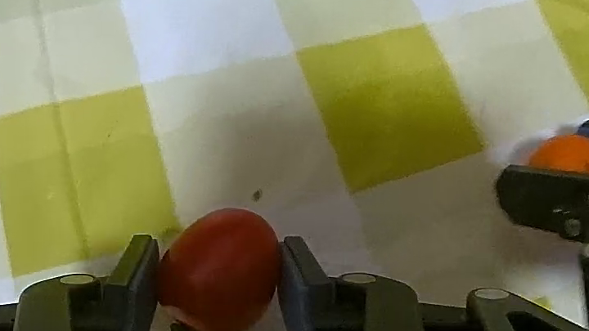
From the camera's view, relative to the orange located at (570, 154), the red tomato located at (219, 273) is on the left.
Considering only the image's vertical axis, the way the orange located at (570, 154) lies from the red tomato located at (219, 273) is up.
